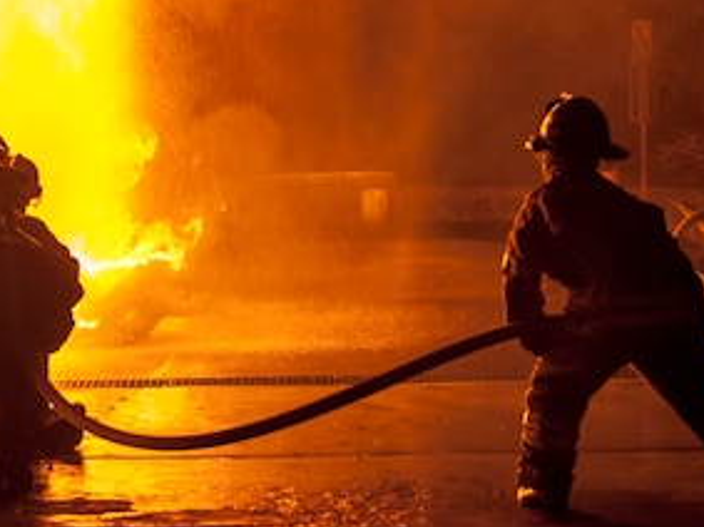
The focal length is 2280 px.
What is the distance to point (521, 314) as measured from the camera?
30.0 feet

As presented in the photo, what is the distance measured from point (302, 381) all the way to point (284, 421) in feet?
14.0

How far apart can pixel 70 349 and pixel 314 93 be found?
1824cm

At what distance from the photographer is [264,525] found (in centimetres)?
901

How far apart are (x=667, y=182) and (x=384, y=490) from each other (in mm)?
23372

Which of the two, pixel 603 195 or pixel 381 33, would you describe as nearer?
pixel 603 195

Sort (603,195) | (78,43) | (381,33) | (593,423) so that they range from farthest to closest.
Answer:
1. (381,33)
2. (78,43)
3. (593,423)
4. (603,195)

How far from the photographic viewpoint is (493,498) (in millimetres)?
9507

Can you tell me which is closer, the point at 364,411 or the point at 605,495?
the point at 605,495

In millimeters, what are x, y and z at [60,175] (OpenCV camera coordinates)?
(-2472, -750, 19319)

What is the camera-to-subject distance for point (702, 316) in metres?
9.06

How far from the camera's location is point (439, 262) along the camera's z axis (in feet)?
71.5

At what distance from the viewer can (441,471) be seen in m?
10.2

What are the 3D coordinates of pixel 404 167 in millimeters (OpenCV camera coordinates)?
(806, -1478, 35096)

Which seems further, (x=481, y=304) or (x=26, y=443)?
(x=481, y=304)

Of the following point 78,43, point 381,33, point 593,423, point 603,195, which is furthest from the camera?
point 381,33

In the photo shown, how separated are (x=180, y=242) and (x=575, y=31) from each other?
16.4 metres

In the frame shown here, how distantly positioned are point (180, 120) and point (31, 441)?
11688 millimetres

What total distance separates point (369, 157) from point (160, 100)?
1361cm

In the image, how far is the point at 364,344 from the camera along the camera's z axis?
15466mm

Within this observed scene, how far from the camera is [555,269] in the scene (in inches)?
364

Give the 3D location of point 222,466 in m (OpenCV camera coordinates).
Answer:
(-0.59, 0.93, 10.47)

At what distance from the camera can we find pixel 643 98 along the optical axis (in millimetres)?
21741
